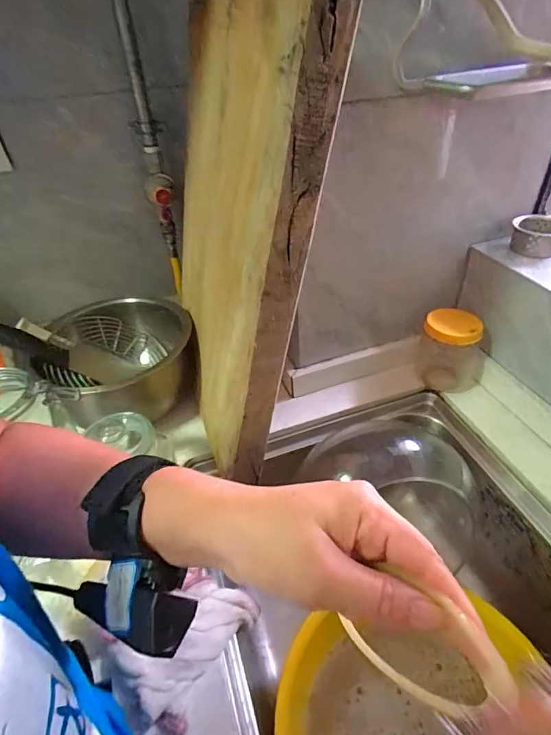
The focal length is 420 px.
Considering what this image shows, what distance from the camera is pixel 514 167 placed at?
57.6 cm

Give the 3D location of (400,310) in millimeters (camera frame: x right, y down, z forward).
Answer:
(207, -96, 678)

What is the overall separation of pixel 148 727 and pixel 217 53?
633mm

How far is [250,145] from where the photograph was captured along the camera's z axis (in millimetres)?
365

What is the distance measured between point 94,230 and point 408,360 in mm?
605

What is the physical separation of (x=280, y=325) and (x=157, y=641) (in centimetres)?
25.6

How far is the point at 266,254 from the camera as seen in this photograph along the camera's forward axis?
1.134 feet

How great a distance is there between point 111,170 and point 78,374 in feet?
1.100

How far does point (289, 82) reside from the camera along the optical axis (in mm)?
277

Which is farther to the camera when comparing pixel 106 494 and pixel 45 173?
pixel 45 173

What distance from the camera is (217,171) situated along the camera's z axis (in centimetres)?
45.9

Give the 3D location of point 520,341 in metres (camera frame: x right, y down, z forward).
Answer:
(0.360, -0.040, 0.602)

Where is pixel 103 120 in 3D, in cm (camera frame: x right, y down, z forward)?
(-26.4, -38.0, 62.7)

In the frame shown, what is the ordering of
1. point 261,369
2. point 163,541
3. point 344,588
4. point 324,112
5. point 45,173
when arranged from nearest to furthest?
point 344,588 < point 163,541 < point 324,112 < point 261,369 < point 45,173

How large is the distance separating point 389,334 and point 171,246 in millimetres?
418

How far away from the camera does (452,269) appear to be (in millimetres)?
654

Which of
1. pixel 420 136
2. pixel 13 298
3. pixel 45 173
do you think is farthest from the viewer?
pixel 13 298

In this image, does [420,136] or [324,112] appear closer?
[324,112]

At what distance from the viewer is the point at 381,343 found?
2.263ft

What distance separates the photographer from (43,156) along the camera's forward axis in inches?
25.49

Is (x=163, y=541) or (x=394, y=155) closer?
(x=163, y=541)

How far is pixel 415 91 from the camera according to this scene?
44.4 cm

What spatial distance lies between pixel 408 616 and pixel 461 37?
570 millimetres
